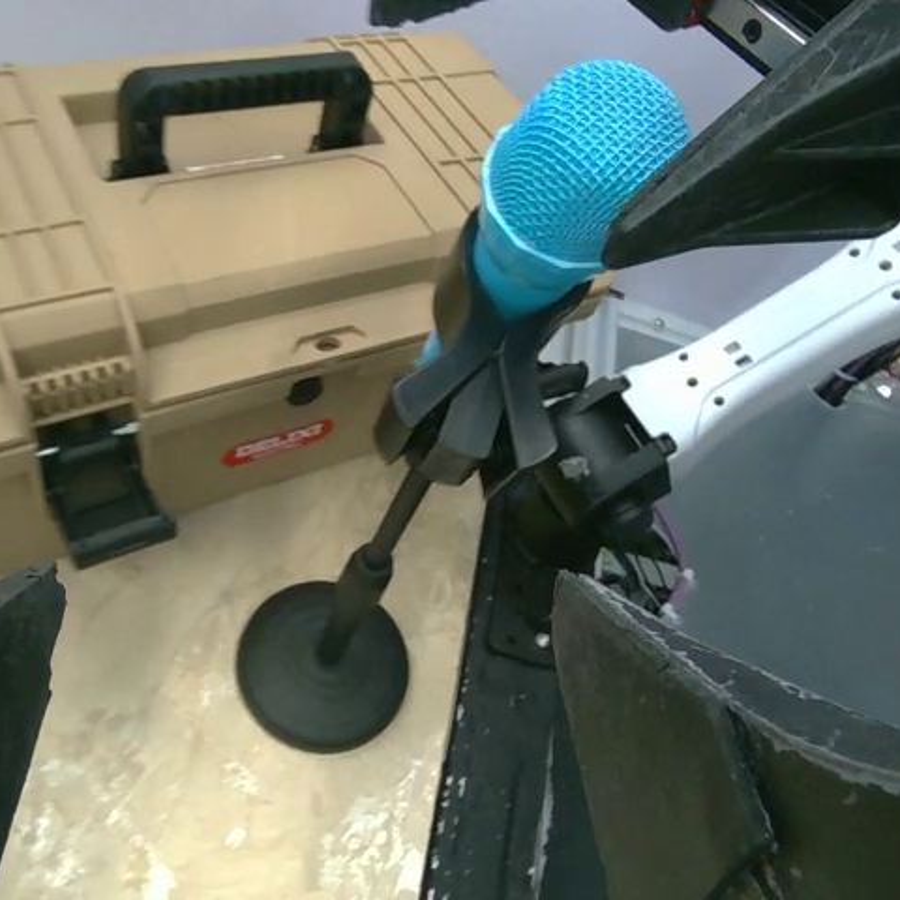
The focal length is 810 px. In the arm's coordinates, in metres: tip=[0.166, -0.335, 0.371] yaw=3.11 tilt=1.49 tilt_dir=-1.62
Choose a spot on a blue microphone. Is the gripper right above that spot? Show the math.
Blue microphone: at (595, 135)
Going straight down, the gripper lands: below the image
Offset right in the image ≈ 0.064 m
Offset up in the image ≈ 0.111 m
Image right, in the arm's axes = (cos(yaw), sin(yaw)) = (cos(3.11), sin(3.11)) = (-1.000, 0.032)
Image up, in the arm's axes = (-sin(yaw), cos(yaw)) = (-0.032, -1.000)
Move = offset right × image right + offset up × image up = 0.064 × (-1.000, 0.032) + 0.111 × (-0.032, -1.000) = (-0.068, -0.109) m
Goal = tip + move = (0.166, -0.335) + (-0.068, -0.109) = (0.098, -0.444) m
Length of the move = √((-0.068)² + (-0.109)²) = 0.128 m
Lined up (within 0.02 m)? 0.128 ≥ 0.02, so no
